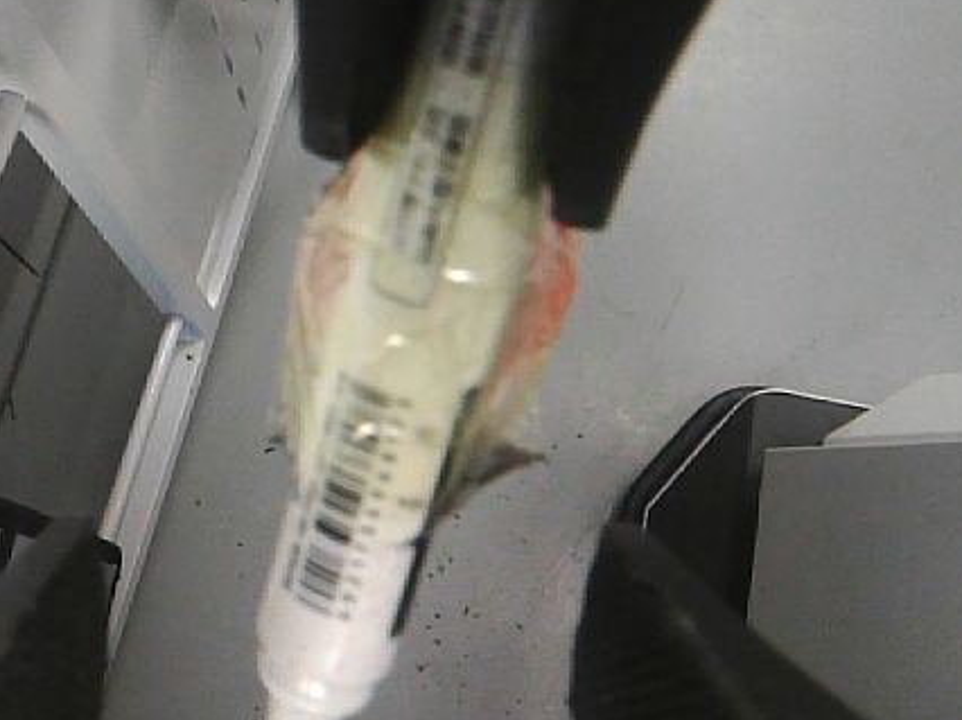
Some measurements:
> In a straight line, how far is the marker at column 412, row 350 from the fingertips? (Unit: inches)
1.4 inches
